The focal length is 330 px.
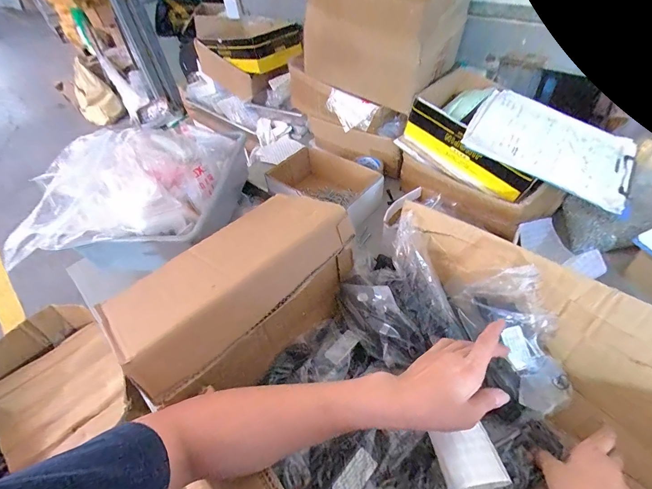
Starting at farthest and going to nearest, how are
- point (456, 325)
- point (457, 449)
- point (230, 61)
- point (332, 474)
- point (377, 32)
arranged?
point (230, 61) > point (377, 32) > point (456, 325) > point (332, 474) > point (457, 449)

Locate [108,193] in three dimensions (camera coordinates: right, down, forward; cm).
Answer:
(-39.4, -9.2, 60.5)

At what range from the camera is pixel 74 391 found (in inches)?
42.09

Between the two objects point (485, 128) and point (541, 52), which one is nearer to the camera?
point (485, 128)

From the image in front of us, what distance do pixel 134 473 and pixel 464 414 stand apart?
30.2 cm

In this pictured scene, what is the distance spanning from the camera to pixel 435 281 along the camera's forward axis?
52.6 centimetres

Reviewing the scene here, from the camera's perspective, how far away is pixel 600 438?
38.9 centimetres

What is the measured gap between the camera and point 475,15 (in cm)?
78.8

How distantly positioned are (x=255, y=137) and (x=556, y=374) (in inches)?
44.91

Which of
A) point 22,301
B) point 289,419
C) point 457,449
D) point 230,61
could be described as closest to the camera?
point 289,419

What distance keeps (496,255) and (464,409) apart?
0.27m

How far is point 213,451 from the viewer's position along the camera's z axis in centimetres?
31.6

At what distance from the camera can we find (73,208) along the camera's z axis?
0.59 metres

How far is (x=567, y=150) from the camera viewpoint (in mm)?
643

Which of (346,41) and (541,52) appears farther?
(346,41)

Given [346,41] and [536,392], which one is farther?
[346,41]

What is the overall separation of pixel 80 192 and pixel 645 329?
0.90m

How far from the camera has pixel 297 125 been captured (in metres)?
1.12

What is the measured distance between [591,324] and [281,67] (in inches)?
46.21

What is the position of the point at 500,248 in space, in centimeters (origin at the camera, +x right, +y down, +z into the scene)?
(27.2, 0.6, 50.7)

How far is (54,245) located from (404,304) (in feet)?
2.02

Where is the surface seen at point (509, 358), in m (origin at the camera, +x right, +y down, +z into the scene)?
(0.259, 0.161, 0.461)

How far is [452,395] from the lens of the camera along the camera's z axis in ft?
1.10
